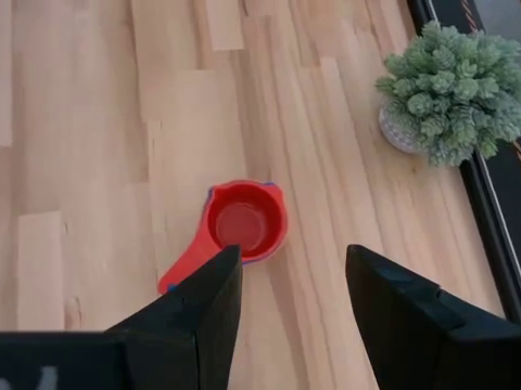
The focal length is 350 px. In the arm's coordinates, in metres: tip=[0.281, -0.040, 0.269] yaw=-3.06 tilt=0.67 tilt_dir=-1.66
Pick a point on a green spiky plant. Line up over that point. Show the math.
Green spiky plant: pixel (459, 88)
Going straight down, the gripper lands at: (239, 292)
Gap right in the picture ≈ 0.191 m
Gap up in the picture ≈ 0.178 m
Picture right, in the arm's axes = (cos(yaw), sin(yaw)) = (cos(-3.06), sin(-3.06)) = (-0.997, -0.082)
Picture up, in the arm's axes = (-sin(yaw), cos(yaw)) = (0.082, -0.997)
Move = gap right × picture right + gap up × picture up = 0.191 × (-0.997, -0.082) + 0.178 × (0.082, -0.997) = (-0.176, -0.193) m
Goal = tip + move = (0.281, -0.040) + (-0.176, -0.193) = (0.105, -0.233) m
Distance to move = √((-0.176)² + (-0.193)²) = 0.261 m
Lined up before moving (within 0.02 m)? 0.261 ≥ 0.02, so no
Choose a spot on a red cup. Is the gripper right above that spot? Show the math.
Red cup: pixel (244, 225)
Going straight down, the gripper lands at: (239, 292)
Gap right in the picture ≈ 0.004 m
Gap up in the picture ≈ 0.070 m
Picture right, in the arm's axes = (cos(yaw), sin(yaw)) = (cos(-3.06), sin(-3.06)) = (-0.997, -0.082)
Picture up, in the arm's axes = (-sin(yaw), cos(yaw)) = (0.082, -0.997)
Move = gap right × picture right + gap up × picture up = 0.004 × (-0.997, -0.082) + 0.070 × (0.082, -0.997) = (0.002, -0.070) m
Goal = tip + move = (0.281, -0.040) + (0.002, -0.070) = (0.283, -0.110) m
Distance to move = √(0.002² + (-0.070)²) = 0.070 m
Lined up (within 0.02 m)? 0.070 ≥ 0.02, so no
